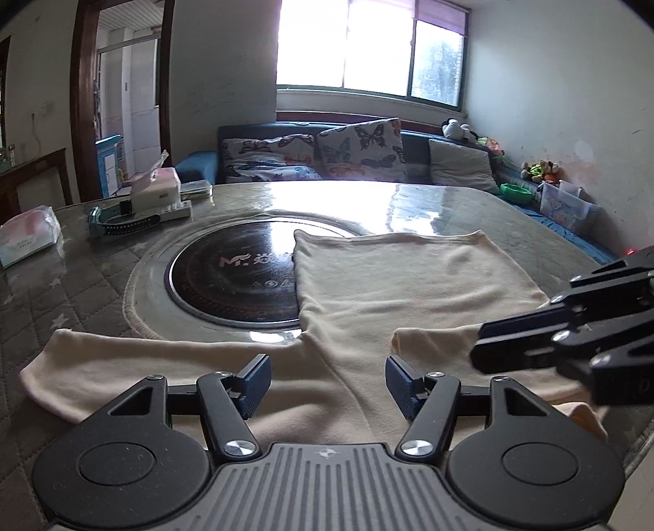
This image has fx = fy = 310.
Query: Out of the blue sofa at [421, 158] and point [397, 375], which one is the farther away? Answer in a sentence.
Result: Of the pair the blue sofa at [421, 158] and point [397, 375], the one farther out is the blue sofa at [421, 158].
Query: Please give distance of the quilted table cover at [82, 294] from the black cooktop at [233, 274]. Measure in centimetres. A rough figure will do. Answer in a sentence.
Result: A straight line from the quilted table cover at [82, 294] to the black cooktop at [233, 274] would be 18 centimetres long.
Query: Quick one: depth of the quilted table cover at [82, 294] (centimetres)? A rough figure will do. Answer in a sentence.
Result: The quilted table cover at [82, 294] sits 25 centimetres from the camera.
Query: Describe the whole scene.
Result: A cream garment with long sleeves lies spread on a round table that has a dark circular panel set into it, with black gripper parts in the foreground. Behind the table, a blue sofa with patterned cushions sits beneath a bright window. A few soft toys and a clear plastic bin are off to the right, and a tissue pack lies on the left side of the table.
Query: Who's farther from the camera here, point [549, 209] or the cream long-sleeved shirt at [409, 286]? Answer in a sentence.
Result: Checking point [549, 209] against the cream long-sleeved shirt at [409, 286], the farther from the camera turns out to be point [549, 209].
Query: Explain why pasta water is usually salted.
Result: Salting the water seasons the pasta as it cooks.
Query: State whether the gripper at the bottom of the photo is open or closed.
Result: The gripper is open, with its two fingers apart.
